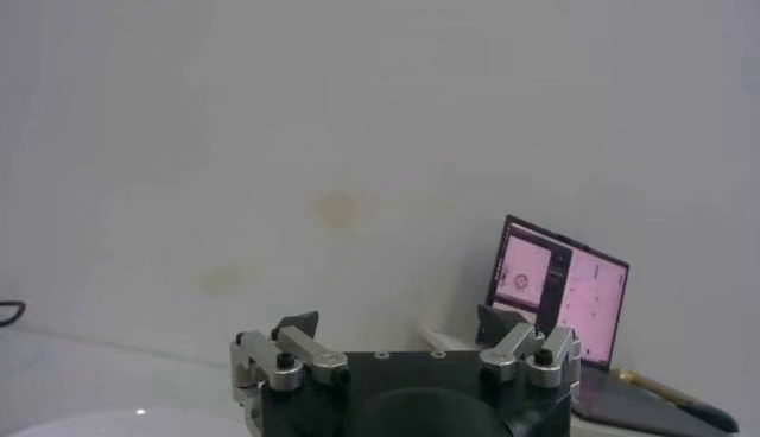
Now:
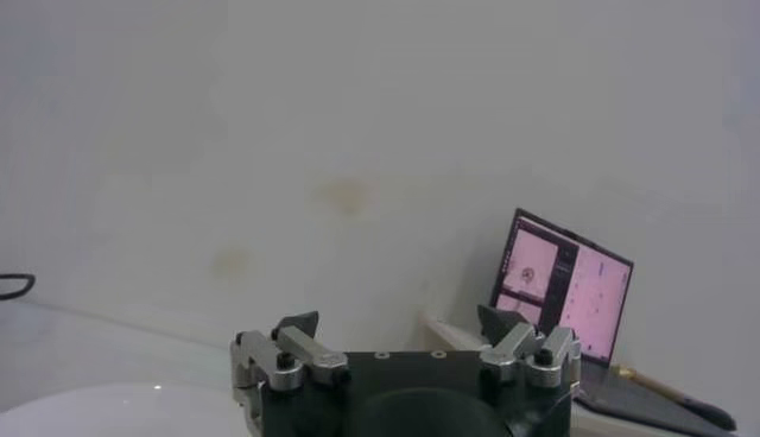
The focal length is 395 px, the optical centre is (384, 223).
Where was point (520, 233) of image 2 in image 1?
[512, 239]
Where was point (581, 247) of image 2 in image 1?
[574, 251]
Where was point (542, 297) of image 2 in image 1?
[536, 303]
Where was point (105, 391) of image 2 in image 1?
[93, 418]
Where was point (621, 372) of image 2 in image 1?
[621, 375]
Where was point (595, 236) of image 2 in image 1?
[588, 240]
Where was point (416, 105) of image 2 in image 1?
[403, 116]
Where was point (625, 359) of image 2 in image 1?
[625, 361]
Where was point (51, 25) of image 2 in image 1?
[37, 55]
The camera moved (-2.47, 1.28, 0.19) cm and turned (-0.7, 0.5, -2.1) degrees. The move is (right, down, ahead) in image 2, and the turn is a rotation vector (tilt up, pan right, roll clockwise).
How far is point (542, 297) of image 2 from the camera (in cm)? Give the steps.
Same point in image 1: (536, 303)
Lens distortion: small
With the camera's turn undone = (536, 303) rotated by (0.7, -0.5, 2.1) degrees = (529, 303)
Shift in x = 529 - 542 = -13 px
Pixels from centre = 529 - 384 = 145 px
Depth = (focal length * move right - pixels from centre * move ahead) / shift = (395 * (-2.47) - 145 * 0.19) / (-13) = (-975.65 - 27.55) / (-13) = -1003.2 / (-13) = 77.2 cm
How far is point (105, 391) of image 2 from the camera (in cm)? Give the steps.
Same point in image 1: (93, 418)
Lens distortion: small
With the camera's turn undone = (93, 418) rotated by (0.7, -0.5, 2.1) degrees = (82, 402)
Shift in x = 82 - 105 = -23 px
Pixels from centre = 82 - 384 = -302 px
Depth = (focal length * move right - pixels from centre * move ahead) / shift = (395 * (-2.47) - (-302) * 0.19) / (-23) = (-975.65 - (-57.38)) / (-23) = -918.27 / (-23) = 39.9 cm
